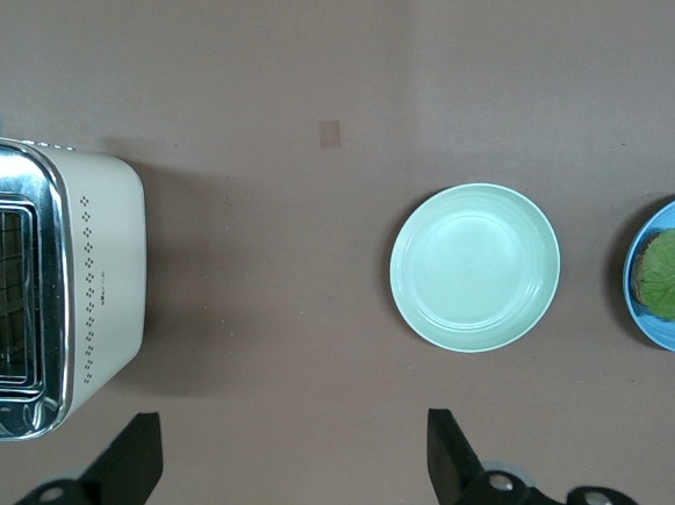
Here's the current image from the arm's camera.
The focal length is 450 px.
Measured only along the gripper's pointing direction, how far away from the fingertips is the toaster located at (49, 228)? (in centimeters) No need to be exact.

19 centimeters

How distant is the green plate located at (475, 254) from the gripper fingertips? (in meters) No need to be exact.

0.42 meters

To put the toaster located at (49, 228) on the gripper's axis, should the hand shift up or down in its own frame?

up

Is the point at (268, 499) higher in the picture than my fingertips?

no

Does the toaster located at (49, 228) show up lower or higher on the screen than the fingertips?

higher

